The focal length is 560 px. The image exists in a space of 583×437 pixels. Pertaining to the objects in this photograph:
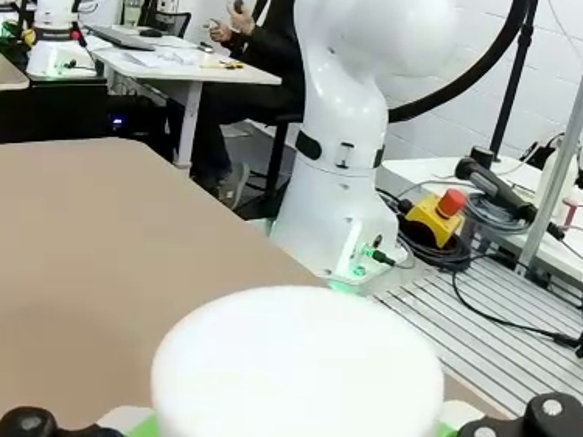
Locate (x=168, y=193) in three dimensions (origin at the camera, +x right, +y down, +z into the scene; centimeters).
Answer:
(-13.2, -2.6, 59.3)

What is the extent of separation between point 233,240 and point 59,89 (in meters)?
1.192

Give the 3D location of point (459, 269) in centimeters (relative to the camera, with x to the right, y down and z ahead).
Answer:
(26.9, 8.3, 87.4)

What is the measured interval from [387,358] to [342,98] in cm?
59.9

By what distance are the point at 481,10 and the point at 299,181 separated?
2.258 meters

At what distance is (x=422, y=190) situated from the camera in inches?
41.95

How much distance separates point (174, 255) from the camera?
1.563 ft

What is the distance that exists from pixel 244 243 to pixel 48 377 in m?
0.249

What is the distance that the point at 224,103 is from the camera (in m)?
2.408

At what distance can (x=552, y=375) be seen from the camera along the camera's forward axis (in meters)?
0.646

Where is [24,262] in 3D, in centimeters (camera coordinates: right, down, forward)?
(-21.3, 3.5, 41.4)

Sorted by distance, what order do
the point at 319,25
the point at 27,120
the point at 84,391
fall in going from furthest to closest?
the point at 27,120 > the point at 319,25 > the point at 84,391

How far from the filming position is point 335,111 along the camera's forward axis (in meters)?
0.680

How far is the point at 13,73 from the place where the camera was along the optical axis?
1.422 m

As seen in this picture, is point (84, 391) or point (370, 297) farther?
point (370, 297)

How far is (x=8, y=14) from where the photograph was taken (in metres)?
1.987

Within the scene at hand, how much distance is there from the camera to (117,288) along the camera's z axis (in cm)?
41.0

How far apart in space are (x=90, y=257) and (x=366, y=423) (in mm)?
396

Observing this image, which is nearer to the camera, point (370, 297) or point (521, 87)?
point (370, 297)

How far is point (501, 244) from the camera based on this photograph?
94.4 cm

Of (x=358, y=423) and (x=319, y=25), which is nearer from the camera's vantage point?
(x=358, y=423)

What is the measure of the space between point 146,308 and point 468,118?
2572 millimetres

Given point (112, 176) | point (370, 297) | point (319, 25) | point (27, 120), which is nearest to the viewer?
point (112, 176)
